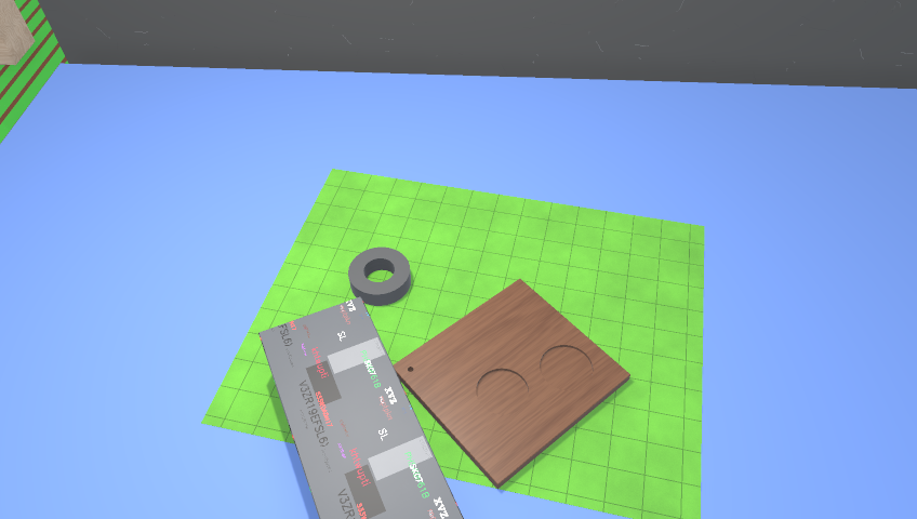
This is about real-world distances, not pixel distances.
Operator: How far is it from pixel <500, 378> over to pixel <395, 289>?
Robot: 14 centimetres.
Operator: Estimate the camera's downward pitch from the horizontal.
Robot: 49 deg.
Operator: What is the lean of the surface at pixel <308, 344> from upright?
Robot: 90 deg.
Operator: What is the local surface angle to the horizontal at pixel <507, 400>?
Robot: 0 deg.
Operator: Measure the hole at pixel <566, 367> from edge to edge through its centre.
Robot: 5 centimetres.
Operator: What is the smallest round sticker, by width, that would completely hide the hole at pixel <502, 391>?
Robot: 5 centimetres.
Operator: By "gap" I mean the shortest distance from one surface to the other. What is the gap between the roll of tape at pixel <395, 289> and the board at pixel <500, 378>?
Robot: 6 centimetres.
